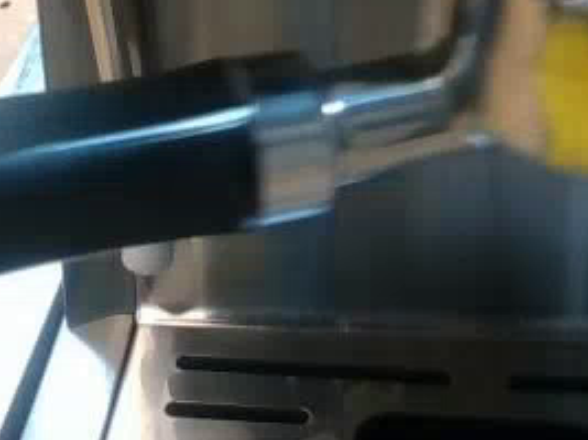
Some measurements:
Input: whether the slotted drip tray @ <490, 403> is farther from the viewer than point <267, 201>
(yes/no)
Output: Yes
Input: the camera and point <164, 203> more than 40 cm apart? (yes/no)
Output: No
